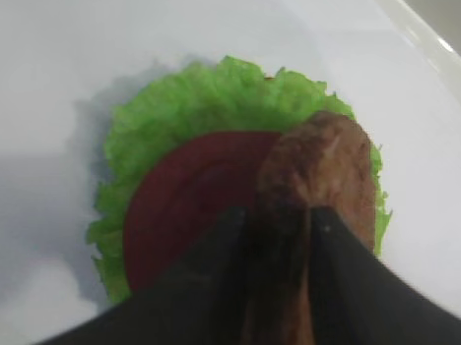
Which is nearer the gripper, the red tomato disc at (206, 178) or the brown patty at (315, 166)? Pretty sure it's the brown patty.
